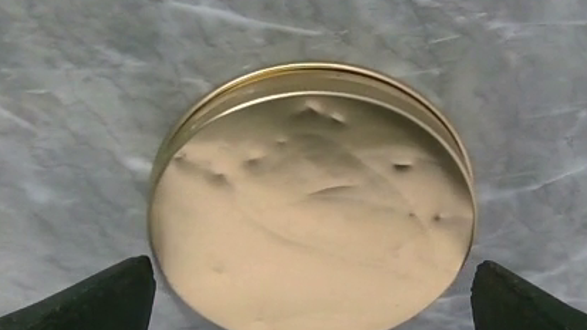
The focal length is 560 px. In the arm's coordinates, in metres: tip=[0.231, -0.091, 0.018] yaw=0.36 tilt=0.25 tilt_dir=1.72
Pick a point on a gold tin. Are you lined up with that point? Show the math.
Gold tin: at (311, 195)
Going straight down, the gripper lands at: (307, 272)
Gap right in the image ≈ 0.002 m
Gap up in the image ≈ 0.027 m
Image right, in the arm's axes = (cos(yaw), sin(yaw)) = (cos(0.36), sin(0.36)) = (0.936, 0.352)
Image up, in the arm's axes = (-sin(yaw), cos(yaw)) = (-0.352, 0.936)
Move = gap right × image right + gap up × image up = 0.002 × (0.936, 0.352) + 0.027 × (-0.352, 0.936) = (-0.008, 0.026) m
Target = tip + move = (0.231, -0.091) + (-0.008, 0.026) = (0.223, -0.065) m
Length of the move = √((-0.008)² + 0.026²) = 0.027 m
Lined up (within 0.02 m)? 0.027 ≥ 0.02, so no
